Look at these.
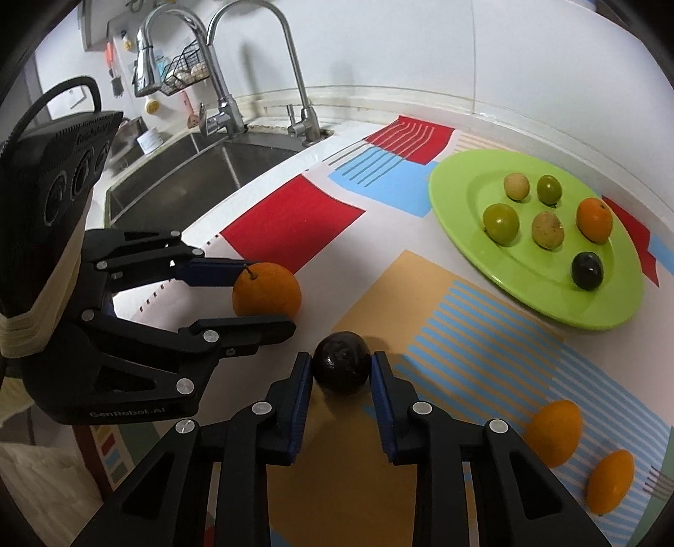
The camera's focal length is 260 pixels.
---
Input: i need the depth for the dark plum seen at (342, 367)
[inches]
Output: 4.0 inches
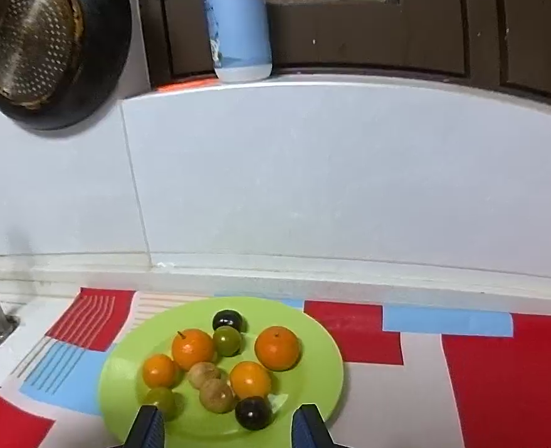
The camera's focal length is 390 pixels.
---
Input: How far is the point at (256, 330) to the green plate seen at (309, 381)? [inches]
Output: 3.5 inches
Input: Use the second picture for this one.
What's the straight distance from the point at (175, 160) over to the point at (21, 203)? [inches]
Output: 9.6 inches
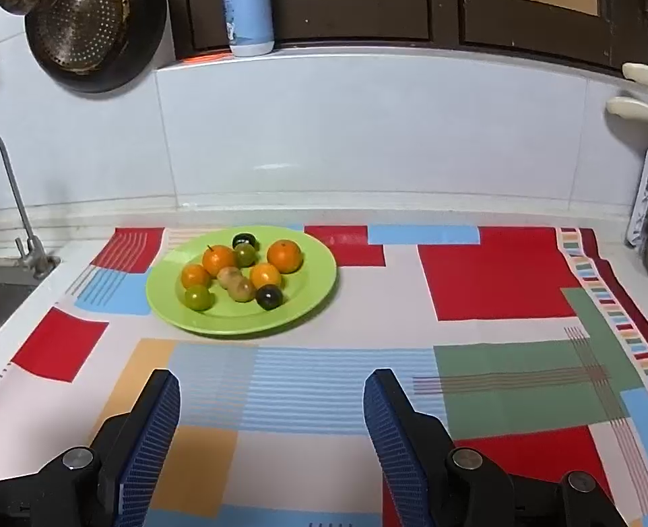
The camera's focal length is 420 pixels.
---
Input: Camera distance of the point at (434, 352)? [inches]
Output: 14.9 inches
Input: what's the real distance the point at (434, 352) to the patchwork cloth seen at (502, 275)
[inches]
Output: 6.7 inches
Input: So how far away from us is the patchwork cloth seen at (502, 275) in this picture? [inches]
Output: 19.0 inches
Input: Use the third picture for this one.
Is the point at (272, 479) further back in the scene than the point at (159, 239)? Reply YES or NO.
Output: NO
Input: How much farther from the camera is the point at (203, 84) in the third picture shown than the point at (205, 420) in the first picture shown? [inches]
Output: 14.1 inches
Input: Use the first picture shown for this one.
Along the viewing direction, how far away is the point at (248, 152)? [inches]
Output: 15.7 inches
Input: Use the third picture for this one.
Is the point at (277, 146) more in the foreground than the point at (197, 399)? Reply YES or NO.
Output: NO
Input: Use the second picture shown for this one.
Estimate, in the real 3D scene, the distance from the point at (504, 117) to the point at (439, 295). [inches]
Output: 7.9 inches
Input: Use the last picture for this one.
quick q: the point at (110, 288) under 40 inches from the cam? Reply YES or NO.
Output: YES
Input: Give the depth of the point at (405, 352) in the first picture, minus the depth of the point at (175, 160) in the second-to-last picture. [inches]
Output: -10.3 inches
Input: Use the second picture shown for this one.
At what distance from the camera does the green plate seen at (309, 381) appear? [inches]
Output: 12.1 inches
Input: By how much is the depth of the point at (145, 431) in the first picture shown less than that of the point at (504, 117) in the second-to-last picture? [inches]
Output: 8.0 inches
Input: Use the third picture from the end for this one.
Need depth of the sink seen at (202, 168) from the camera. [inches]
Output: 16.6 inches
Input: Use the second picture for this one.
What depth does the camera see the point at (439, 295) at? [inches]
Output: 15.3 inches
